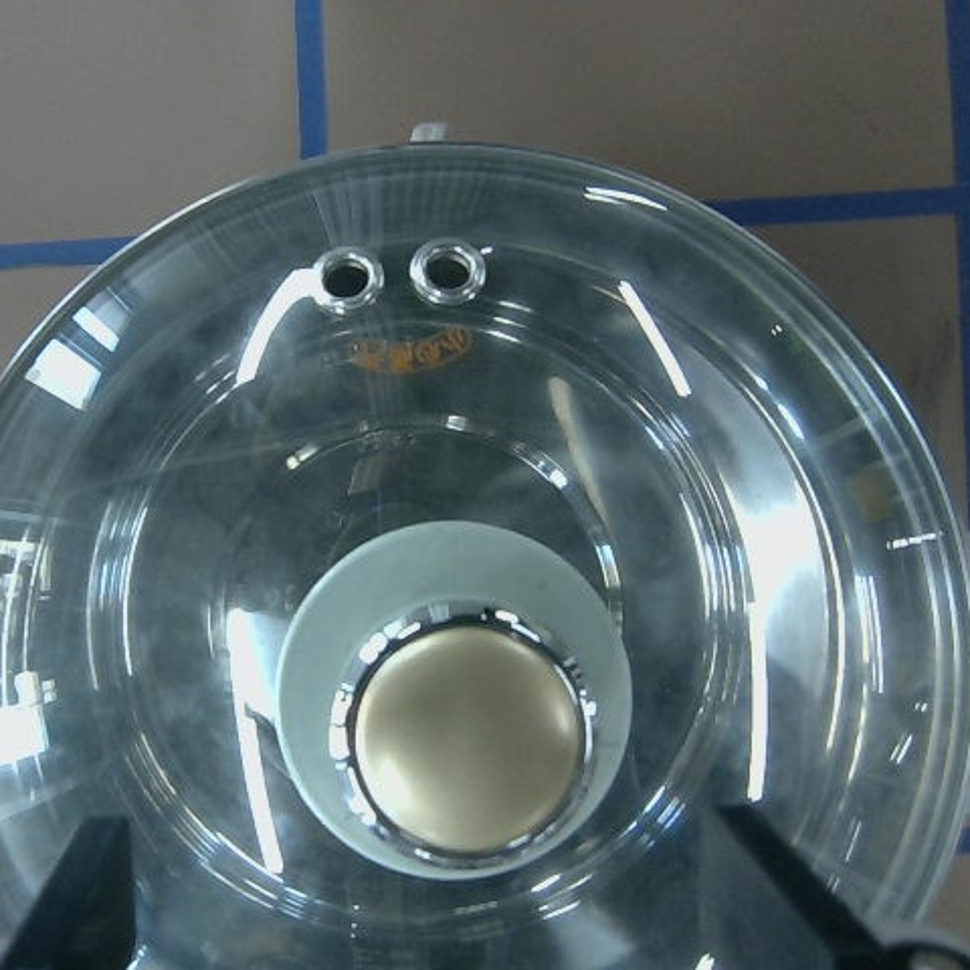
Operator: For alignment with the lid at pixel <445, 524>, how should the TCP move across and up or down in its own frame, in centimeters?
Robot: Right: 0.8 cm, then up: 5.0 cm.
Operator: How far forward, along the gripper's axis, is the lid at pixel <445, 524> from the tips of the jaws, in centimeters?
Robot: 2.0 cm.
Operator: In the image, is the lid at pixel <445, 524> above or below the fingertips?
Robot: Above.
